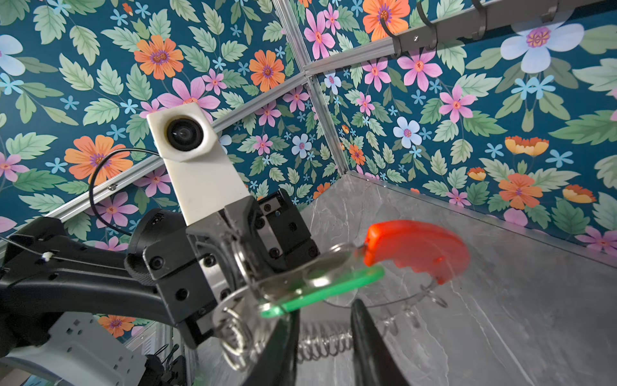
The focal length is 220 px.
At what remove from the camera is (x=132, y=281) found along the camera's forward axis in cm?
21.1

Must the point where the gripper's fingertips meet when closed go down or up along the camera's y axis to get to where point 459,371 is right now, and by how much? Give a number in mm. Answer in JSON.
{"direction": "down", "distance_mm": 215}

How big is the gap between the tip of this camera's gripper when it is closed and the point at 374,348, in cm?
3.5

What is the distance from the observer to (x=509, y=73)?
35.6 centimetres

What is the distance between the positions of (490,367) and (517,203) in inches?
12.09

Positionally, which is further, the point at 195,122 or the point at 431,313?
the point at 431,313

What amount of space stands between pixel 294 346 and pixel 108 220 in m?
0.778

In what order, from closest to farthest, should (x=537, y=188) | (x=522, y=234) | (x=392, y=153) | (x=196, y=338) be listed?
(x=196, y=338) < (x=537, y=188) < (x=522, y=234) < (x=392, y=153)

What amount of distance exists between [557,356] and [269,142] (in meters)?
0.792

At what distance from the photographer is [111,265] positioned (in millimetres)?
221

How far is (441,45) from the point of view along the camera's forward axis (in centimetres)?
41.1

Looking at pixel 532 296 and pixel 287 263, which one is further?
pixel 532 296

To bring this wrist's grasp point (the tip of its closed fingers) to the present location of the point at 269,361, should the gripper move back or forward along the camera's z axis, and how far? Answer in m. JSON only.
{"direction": "back", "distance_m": 0.030}

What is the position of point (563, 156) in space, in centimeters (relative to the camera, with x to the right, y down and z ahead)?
(41.2, -4.9, 36.3)

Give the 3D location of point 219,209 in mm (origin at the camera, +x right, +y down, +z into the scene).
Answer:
(-70, 14, 153)

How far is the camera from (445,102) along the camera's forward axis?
18.27 inches

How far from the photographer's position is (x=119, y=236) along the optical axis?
2.049 feet

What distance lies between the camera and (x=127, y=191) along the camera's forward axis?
1.985 ft

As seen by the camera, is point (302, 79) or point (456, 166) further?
point (302, 79)

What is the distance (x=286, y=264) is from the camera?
0.160 meters

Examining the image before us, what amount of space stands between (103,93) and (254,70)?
1.263 feet

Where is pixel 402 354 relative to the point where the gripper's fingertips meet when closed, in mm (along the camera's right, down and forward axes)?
(146, 222, 284)

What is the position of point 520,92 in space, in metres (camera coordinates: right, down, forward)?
(0.335, -0.148, 0.359)

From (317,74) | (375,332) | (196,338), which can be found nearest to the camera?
(375,332)

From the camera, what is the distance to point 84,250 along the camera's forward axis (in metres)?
0.230

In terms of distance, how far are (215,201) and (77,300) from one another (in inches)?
7.57

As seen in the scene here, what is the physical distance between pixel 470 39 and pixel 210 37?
63.6 cm
